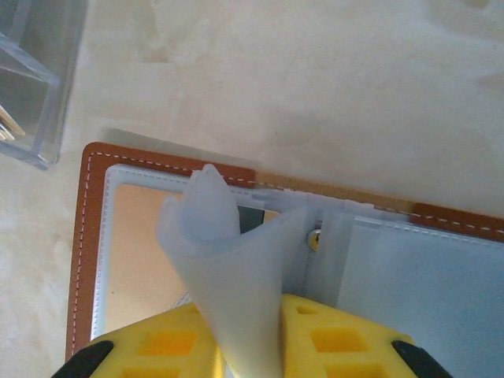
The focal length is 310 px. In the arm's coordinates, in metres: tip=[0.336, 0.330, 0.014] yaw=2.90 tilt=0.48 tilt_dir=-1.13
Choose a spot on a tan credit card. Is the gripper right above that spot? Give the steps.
Tan credit card: pixel (142, 244)
Going straight down, the gripper lands at: (254, 309)
Gap right in the image ≈ -0.037 m
Gap up in the image ≈ 0.019 m
Image right, in the arm's axes = (cos(yaw), sin(yaw)) = (cos(2.90), sin(2.90)) = (-0.971, 0.239)
Image up, in the arm's axes = (-sin(yaw), cos(yaw)) = (-0.239, -0.971)
Move = gap right * image right + gap up * image up = -0.037 * (-0.971, 0.239) + 0.019 * (-0.239, -0.971) = (0.031, -0.027) m
Target = tip + move = (0.336, 0.330) + (0.031, -0.027) = (0.367, 0.303) m
Length of the move = sqrt(0.031^2 + (-0.027)^2) = 0.041 m
Lined up (within 0.02 m)? 0.041 >= 0.02, so no
